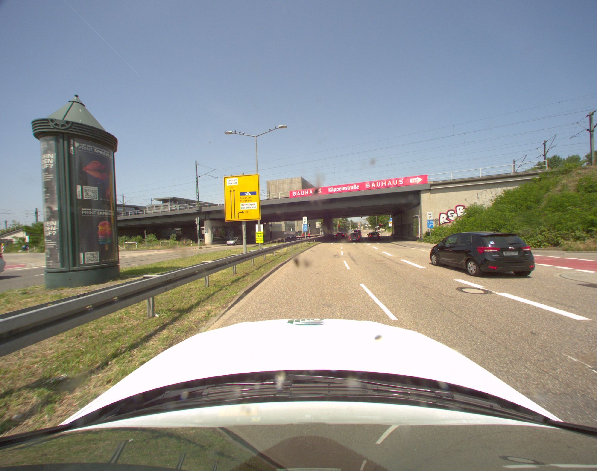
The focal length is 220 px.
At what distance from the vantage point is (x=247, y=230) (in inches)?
2160

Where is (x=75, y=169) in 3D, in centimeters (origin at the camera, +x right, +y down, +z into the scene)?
(-611, -173, 601)

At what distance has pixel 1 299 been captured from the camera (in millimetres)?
4930

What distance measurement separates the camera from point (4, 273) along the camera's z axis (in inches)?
334

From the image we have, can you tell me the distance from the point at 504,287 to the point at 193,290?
8528mm

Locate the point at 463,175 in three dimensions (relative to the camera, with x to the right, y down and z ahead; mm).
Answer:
(17536, -6311, 24388)

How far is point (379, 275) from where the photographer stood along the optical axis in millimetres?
8559

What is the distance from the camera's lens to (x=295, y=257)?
14.8 m

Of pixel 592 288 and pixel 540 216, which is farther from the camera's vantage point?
pixel 540 216

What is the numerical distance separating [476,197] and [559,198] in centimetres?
799

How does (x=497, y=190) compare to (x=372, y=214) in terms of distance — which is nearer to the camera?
(x=497, y=190)

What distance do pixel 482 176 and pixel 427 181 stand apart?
5.38 m

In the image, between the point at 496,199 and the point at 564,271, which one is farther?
the point at 496,199

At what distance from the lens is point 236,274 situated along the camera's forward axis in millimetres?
7984

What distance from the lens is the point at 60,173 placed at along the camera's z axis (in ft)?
19.2

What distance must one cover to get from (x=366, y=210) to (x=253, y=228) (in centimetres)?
3151

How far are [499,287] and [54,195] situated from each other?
490 inches

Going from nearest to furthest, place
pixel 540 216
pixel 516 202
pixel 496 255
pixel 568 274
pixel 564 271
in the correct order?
1. pixel 496 255
2. pixel 568 274
3. pixel 564 271
4. pixel 540 216
5. pixel 516 202

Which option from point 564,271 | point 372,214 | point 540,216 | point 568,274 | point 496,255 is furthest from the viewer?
point 372,214

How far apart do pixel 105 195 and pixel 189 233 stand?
7500 cm

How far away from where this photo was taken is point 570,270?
331 inches

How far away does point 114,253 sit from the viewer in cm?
679

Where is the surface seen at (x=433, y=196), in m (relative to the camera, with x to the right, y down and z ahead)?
(15.09, -4.27, 25.77)
